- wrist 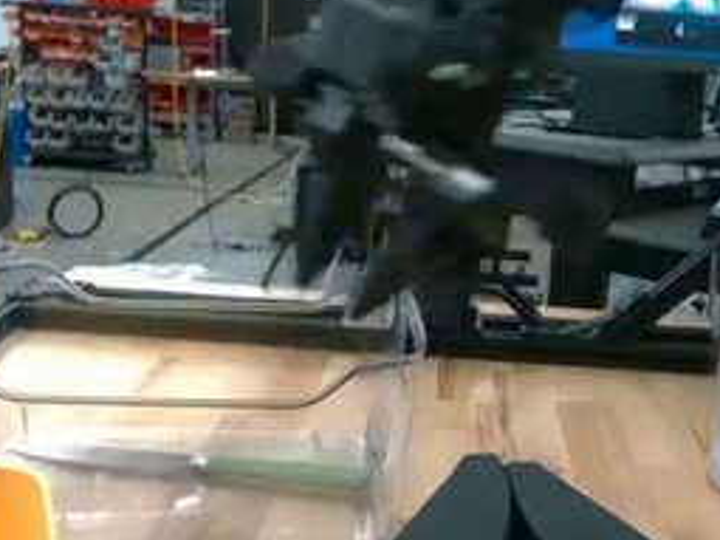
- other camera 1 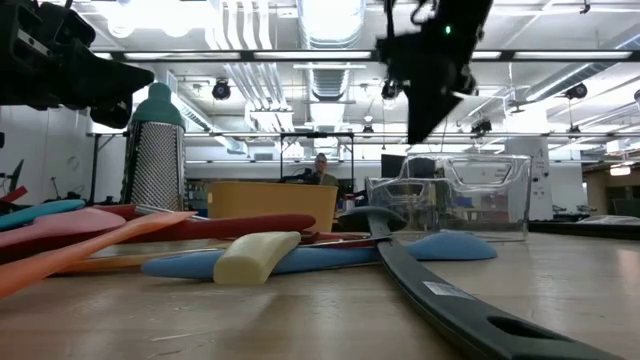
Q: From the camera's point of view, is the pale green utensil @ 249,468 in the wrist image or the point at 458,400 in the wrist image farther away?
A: the point at 458,400 in the wrist image
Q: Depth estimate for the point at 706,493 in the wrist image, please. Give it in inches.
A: 17.3 inches
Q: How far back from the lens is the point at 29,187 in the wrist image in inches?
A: 157.0 inches
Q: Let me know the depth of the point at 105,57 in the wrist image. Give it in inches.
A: 164.6 inches
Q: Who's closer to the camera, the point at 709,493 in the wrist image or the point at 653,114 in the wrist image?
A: the point at 709,493 in the wrist image
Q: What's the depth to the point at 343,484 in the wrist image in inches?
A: 16.5 inches
